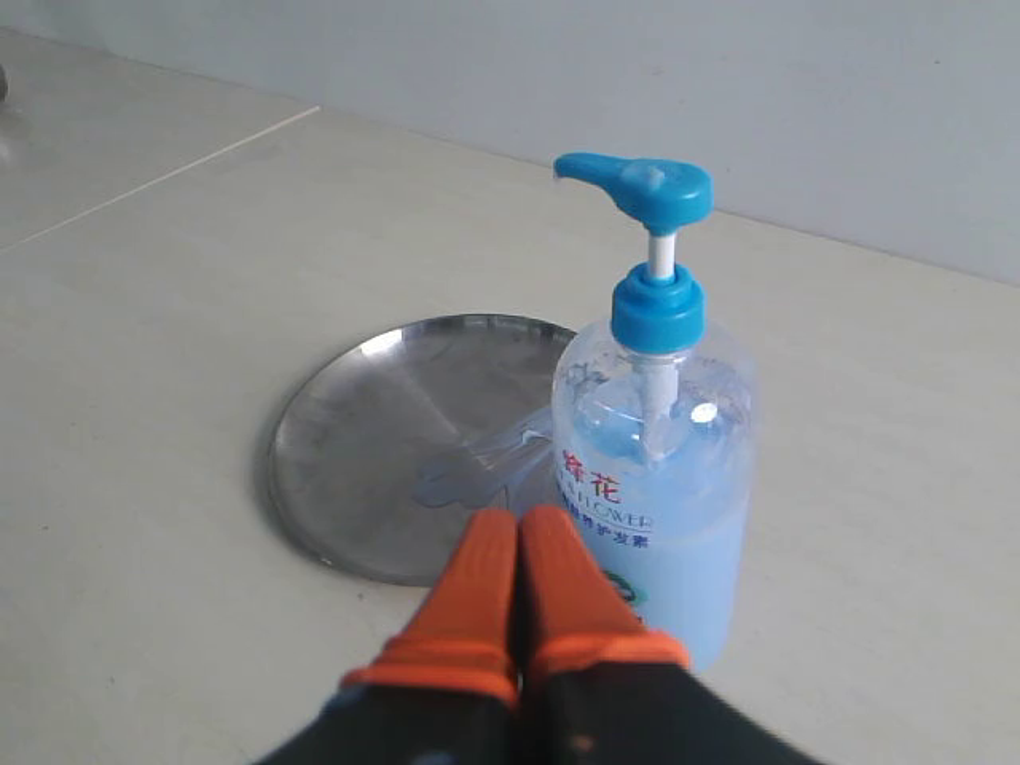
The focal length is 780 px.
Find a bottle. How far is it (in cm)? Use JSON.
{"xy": [654, 386], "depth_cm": 30.7}
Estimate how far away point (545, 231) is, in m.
0.766
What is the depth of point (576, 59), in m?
0.774
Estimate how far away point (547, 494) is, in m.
0.503
